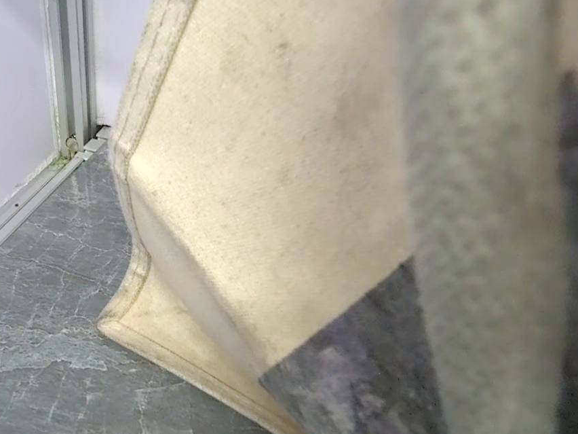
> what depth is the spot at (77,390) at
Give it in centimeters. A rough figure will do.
Somewhere near 21 cm.
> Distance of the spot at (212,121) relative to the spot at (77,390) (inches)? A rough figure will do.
Just about 6 in.
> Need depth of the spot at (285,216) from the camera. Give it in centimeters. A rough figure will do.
It's about 14 cm away.
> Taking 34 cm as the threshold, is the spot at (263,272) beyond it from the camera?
no
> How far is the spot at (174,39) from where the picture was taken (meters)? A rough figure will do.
It's about 0.13 m away.
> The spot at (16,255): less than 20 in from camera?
yes
